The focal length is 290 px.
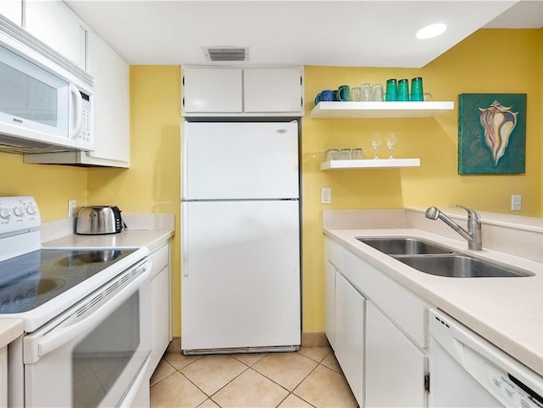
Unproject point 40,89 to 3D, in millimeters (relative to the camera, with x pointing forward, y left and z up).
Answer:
(1098, 906, 449)

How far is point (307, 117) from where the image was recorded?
2243mm

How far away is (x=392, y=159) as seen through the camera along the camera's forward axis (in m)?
2.08

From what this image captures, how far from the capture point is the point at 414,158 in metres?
2.32

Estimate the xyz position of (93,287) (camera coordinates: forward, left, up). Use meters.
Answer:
(0.97, 0.61, -0.29)

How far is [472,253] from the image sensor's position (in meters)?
1.43

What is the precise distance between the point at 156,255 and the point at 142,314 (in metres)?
0.44

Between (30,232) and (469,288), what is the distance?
1901 millimetres

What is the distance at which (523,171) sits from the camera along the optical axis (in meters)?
2.33

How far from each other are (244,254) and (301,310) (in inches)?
26.4

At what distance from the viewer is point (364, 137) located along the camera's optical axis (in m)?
2.30

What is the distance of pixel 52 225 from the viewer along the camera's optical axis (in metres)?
1.73

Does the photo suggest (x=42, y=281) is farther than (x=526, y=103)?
No

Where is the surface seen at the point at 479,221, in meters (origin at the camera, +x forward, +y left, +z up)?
(1.50, -1.04, -0.09)

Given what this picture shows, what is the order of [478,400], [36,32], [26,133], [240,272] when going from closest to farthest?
[478,400]
[26,133]
[36,32]
[240,272]

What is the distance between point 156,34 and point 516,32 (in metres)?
2.66

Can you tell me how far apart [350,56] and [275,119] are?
0.70 meters

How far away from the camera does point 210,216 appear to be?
199 cm

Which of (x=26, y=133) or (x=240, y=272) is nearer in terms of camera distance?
(x=26, y=133)

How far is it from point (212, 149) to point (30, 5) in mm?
1107

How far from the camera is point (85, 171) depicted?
214cm

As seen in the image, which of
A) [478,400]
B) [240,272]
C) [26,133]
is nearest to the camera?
[478,400]

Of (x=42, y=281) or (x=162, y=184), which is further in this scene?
(x=162, y=184)
